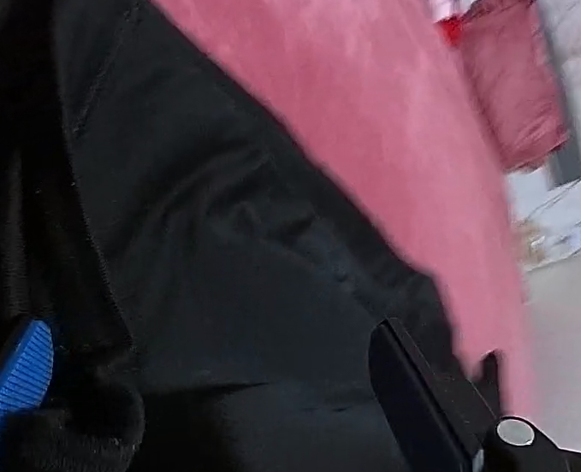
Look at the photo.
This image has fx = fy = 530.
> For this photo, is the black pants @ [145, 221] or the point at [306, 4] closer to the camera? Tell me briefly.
The black pants @ [145, 221] is the nearer one.
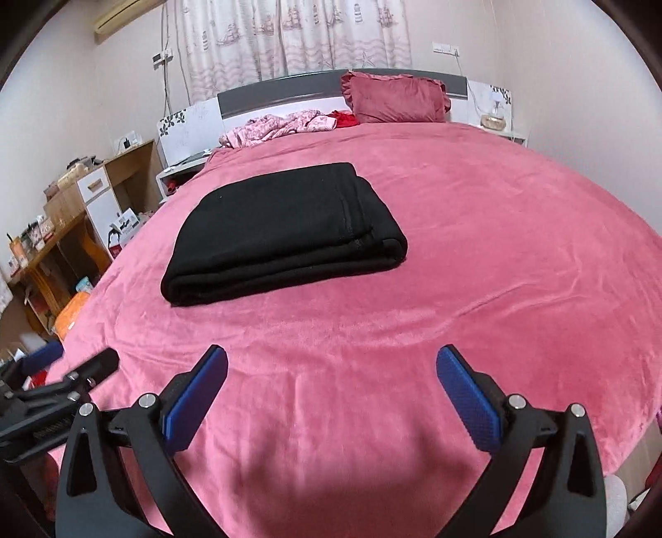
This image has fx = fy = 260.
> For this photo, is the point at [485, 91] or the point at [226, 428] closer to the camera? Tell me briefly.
The point at [226, 428] is the nearer one.
